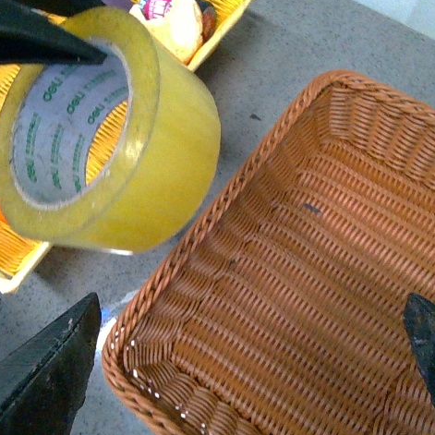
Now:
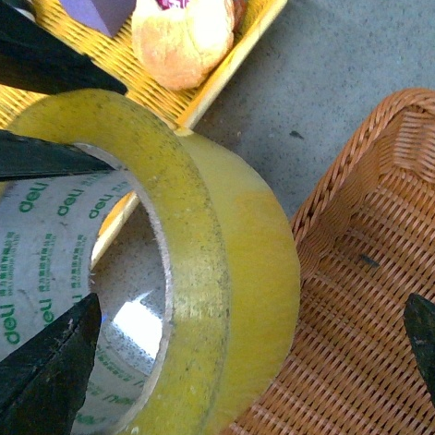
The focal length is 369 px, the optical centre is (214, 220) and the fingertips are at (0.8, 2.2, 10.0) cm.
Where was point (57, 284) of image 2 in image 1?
[63, 163]
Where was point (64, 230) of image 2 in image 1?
[70, 126]
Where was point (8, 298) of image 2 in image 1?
[31, 156]
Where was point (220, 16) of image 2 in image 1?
[191, 21]
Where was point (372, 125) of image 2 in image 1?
[305, 97]
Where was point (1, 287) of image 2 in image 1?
[27, 147]
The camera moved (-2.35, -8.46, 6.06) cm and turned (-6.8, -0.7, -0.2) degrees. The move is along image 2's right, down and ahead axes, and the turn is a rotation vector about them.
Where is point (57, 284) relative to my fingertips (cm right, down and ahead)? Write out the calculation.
In image 1: (63, 163)
Lens distortion: small
Without the rotation = (63, 163) rotated by (6.8, 0.7, 0.2) degrees = (65, 117)
Shift in y = 117 - 284 = -167 px
Pixels from centre = 117 - 220 = -103 px
Depth = (focal length * move down - pixels from centre * move ahead) / shift = (369 * (-8.46) - (-103) * 6.06) / (-167) = (-3121.74 - (-624.18)) / (-167) = -2497.56 / (-167) = 15.0 cm
Right of the camera = (x - centre x) * depth / focal length = (57 - 214) * 15.0 / 369 = -6.4 cm
Down from the camera = (y - centre y) * depth / focal length = (284 - 220) * 15.0 / 369 = 2.6 cm
From the fingertips = (right, down, depth) - fingertips = (-6.4, 2.6, 15.0) - (0.8, 2.2, 10.0) = (-7.2, 0.4, 5.0) cm
Between the fingers? no
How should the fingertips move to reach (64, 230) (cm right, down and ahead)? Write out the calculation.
In image 1: (70, 126)
Lens distortion: small
Without the rotation = (70, 126) rotated by (6.8, 0.7, 0.2) degrees = (70, 78)
Shift in y = 78 - 230 = -152 px
Pixels from centre = 78 - 220 = -142 px
Depth = (focal length * move down - pixels from centre * move ahead) / shift = (369 * (-8.46) - (-142) * 6.06) / (-152) = (-3121.74 - (-860.52)) / (-152) = -2261.22 / (-152) = 14.9 cm
Right of the camera = (x - centre x) * depth / focal length = (64 - 214) * 14.9 / 369 = -6.1 cm
Down from the camera = (y - centre y) * depth / focal length = (230 - 220) * 14.9 / 369 = 0.4 cm
From the fingertips = (right, down, depth) - fingertips = (-6.1, 0.4, 14.9) - (0.8, 2.2, 10.0) = (-6.9, -1.8, 4.9) cm
Between the fingers? no
